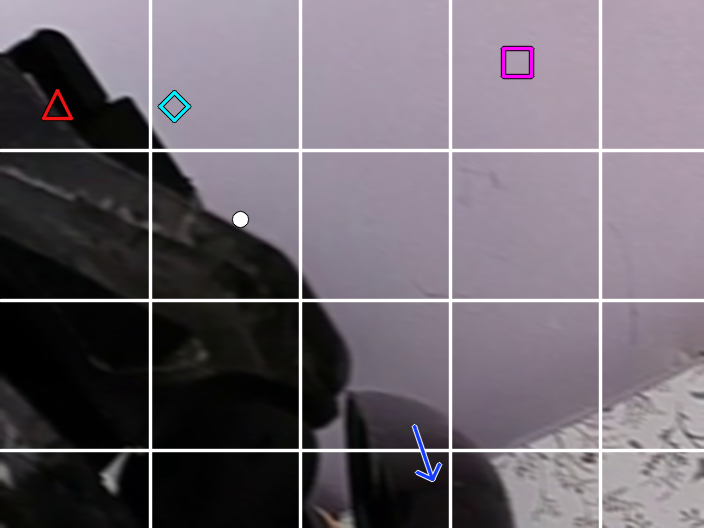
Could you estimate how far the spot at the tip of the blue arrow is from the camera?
8.9 centimetres
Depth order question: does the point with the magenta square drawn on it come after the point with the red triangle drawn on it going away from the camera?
yes
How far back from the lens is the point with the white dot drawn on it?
64.8 centimetres
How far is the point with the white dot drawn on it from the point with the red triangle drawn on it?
51.3 centimetres
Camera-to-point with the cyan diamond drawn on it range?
61.3 centimetres
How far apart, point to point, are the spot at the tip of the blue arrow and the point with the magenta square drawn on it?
58.6 centimetres
